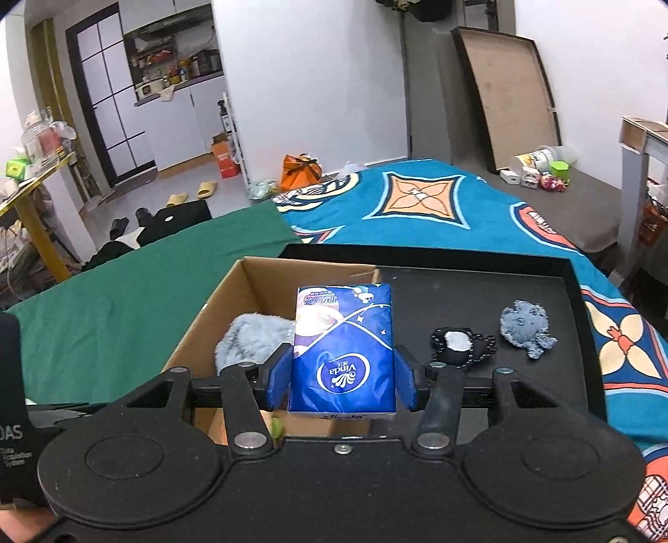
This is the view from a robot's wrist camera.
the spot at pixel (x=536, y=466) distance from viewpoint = 0.042 meters
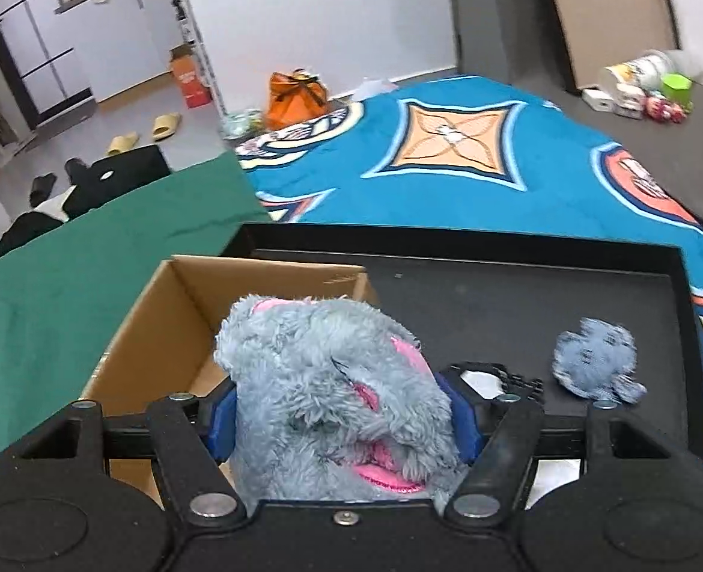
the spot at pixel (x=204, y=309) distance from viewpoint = 0.329 meters
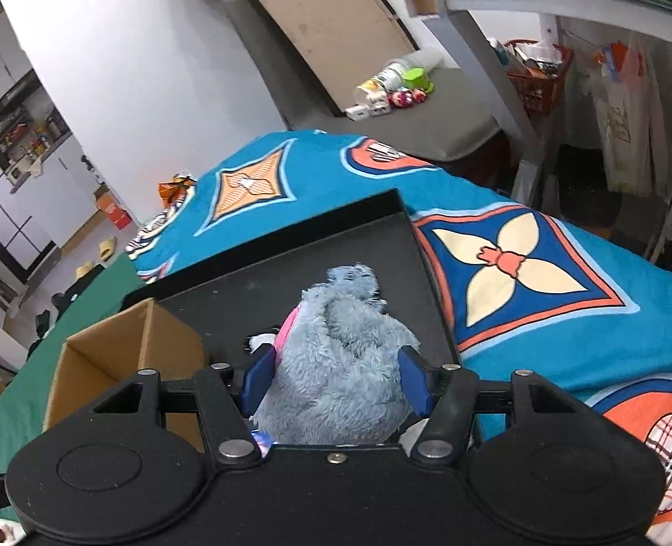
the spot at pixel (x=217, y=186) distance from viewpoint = 0.597 meters
